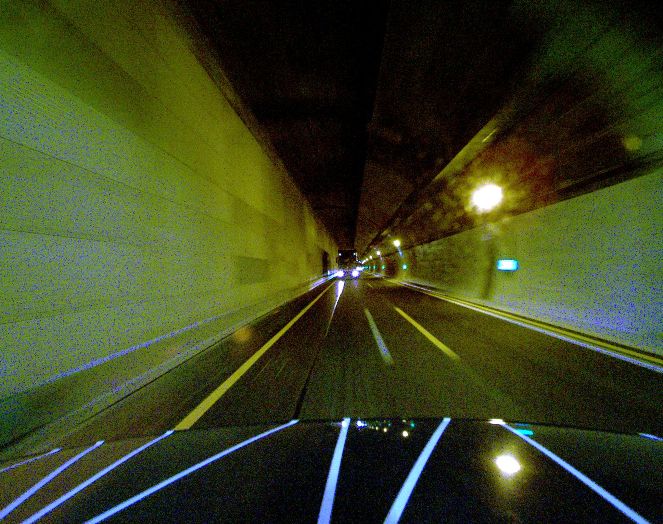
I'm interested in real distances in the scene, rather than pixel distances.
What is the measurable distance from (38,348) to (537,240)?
1087 centimetres

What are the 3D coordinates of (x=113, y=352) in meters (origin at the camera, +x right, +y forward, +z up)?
(-3.35, 4.74, -1.40)

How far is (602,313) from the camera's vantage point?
6.09 metres

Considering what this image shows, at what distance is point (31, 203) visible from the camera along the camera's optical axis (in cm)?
375

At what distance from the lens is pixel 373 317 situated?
974 cm

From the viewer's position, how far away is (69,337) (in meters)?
4.07

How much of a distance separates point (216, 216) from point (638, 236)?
9.80m

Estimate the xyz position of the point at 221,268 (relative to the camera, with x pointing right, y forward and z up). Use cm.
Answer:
(-316, 880, -19)

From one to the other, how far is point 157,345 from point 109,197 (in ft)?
8.94

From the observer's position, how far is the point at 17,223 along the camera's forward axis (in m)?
3.59

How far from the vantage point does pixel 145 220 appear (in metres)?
5.73

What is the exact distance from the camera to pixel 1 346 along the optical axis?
331cm

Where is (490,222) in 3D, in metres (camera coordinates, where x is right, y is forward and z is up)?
(6.03, 10.88, 1.48)

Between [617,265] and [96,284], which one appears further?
[617,265]

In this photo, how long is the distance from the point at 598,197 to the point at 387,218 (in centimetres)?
1917

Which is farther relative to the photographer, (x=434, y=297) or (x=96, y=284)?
(x=434, y=297)

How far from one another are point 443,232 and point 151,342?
1465cm

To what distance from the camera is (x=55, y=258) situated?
13.1ft

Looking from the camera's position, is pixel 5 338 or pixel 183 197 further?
pixel 183 197

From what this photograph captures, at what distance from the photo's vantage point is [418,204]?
1594 cm

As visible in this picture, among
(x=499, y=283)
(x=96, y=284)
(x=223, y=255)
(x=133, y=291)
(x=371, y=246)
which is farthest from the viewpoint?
(x=371, y=246)

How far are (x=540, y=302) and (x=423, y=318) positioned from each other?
3327mm

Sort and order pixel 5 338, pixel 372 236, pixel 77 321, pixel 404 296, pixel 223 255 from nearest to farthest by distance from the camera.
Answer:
pixel 5 338 → pixel 77 321 → pixel 223 255 → pixel 404 296 → pixel 372 236
